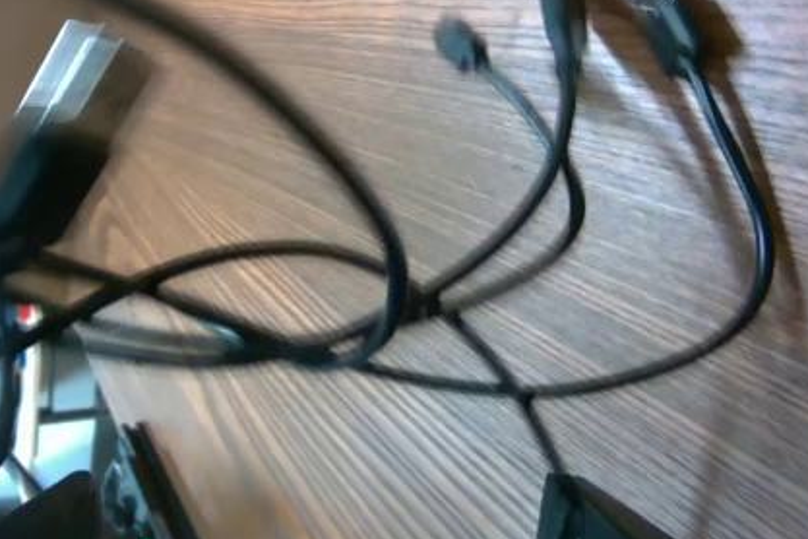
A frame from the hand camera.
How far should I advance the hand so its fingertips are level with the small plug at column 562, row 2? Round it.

Looking down the gripper's axis, the fingertips are behind the small plug at column 562, row 2 by 0.13 meters.

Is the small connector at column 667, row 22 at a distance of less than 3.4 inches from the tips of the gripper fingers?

No

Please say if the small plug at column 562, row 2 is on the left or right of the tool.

To bring the tool in line with the small plug at column 562, row 2, nudge it right.

